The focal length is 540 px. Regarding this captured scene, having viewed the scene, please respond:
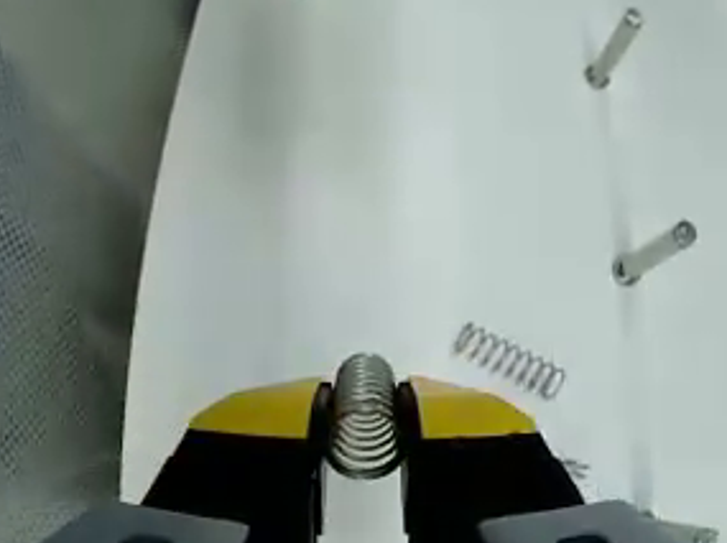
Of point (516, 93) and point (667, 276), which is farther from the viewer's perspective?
point (516, 93)

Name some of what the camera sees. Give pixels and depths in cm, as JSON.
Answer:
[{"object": "spring", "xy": [363, 447], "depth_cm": 11.1}]

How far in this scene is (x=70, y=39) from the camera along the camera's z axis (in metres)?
0.242

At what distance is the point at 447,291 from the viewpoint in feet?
0.820

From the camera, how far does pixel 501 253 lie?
25.6 cm

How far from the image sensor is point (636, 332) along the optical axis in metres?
0.248

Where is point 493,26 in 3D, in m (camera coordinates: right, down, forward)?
(0.080, -0.145, 0.295)

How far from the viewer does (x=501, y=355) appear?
242mm

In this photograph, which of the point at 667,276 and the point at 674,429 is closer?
the point at 674,429

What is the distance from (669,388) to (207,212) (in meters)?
0.247

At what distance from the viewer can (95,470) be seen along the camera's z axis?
276 mm

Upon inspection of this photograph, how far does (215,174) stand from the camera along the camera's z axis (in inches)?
10.22

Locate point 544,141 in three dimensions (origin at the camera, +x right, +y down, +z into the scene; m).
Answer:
(0.098, -0.067, 0.275)

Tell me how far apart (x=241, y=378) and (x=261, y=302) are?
0.120 feet

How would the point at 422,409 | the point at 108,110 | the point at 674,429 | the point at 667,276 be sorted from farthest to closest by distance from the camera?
the point at 108,110 > the point at 667,276 > the point at 674,429 > the point at 422,409

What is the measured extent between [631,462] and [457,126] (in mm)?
196

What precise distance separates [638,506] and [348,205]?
21.0cm

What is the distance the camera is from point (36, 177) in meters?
0.248
